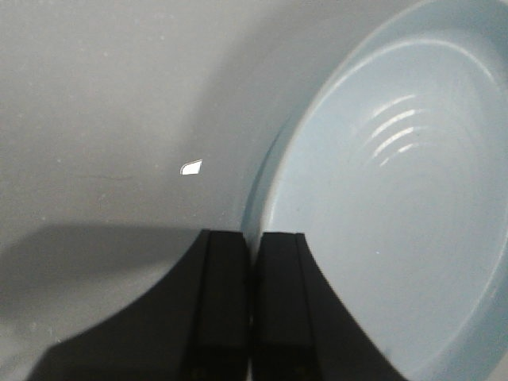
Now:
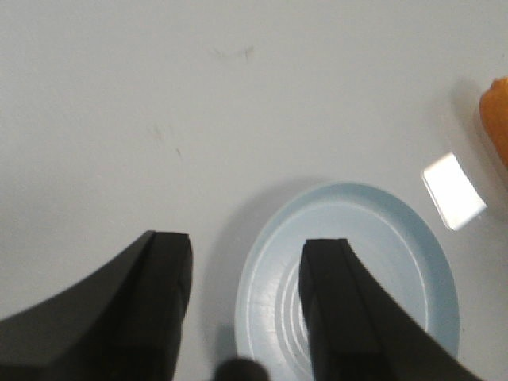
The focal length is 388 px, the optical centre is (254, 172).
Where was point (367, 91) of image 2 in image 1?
out of view
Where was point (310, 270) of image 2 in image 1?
on the gripper
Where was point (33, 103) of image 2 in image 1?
out of view
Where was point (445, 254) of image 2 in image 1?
out of view
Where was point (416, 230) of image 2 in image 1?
out of view
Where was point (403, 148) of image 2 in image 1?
out of view
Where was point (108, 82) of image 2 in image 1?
out of view
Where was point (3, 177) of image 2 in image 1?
out of view
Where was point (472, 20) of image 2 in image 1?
out of view
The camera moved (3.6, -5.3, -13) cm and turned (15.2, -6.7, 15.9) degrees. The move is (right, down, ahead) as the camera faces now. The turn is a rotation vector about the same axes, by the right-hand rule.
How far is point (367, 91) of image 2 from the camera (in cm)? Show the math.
Match in image 1: out of view, so can't triangulate
Depth by eye ≈ 33.0 cm
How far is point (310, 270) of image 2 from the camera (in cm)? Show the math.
Match in image 1: it moves with the camera, so can't triangulate
Depth by eye ≈ 9.9 cm
